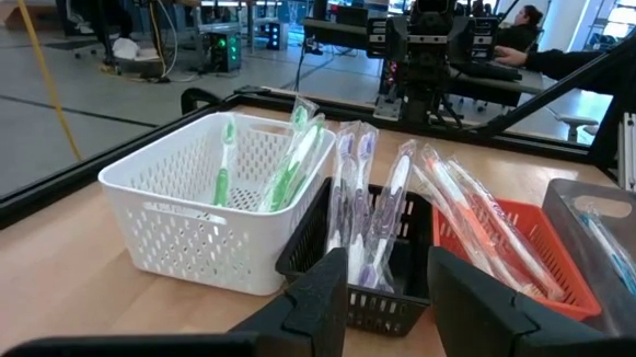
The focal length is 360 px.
**Question:** What advance is still needed to bring the fingertips level with the orange bin at pixel (563, 281)? Roughly is fine.
**Answer:** The approach depth from the fingertips to the orange bin at pixel (563, 281) is about 141mm.

**Question:** Find the depth of the white bin at pixel (164, 216). Roughly is fine.
**Answer:** The white bin at pixel (164, 216) appears at a camera distance of 242mm.

**Question:** Would you say the black bin at pixel (312, 233) is less than 500mm from the gripper's fingertips?
**Answer:** Yes

**Question:** Is the orange bin at pixel (563, 281) left or right of the gripper, and by how much? Roughly is fine.
**Answer:** The side offset from the fingertips to the orange bin at pixel (563, 281) works out to 154mm right.

**Question:** how far is the orange bin at pixel (563, 281) off the gripper line vertically in the hand cam
Roughly is fine.
**Answer:** In the gripper's frame, the orange bin at pixel (563, 281) sits relative to its pointing line, up or down, at 101mm down.

**Question:** Is the target, the white bin at pixel (164, 216), left or right of where the fingers are?
**Answer:** Measured against the claw, the white bin at pixel (164, 216) lies left.

